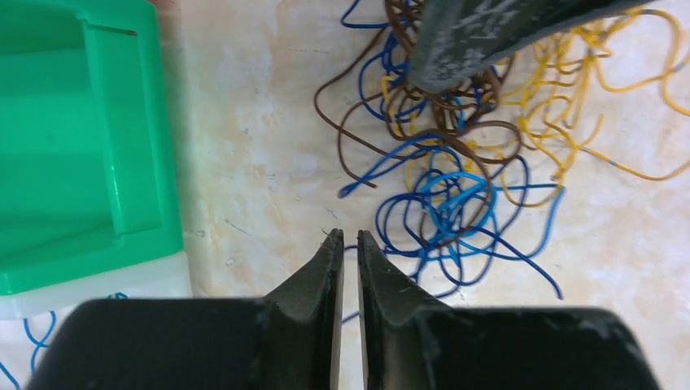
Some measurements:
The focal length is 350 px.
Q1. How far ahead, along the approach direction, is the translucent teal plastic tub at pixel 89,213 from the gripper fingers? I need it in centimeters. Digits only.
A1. 4.5

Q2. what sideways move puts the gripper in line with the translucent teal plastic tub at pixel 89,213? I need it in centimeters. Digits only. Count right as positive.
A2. -15.7

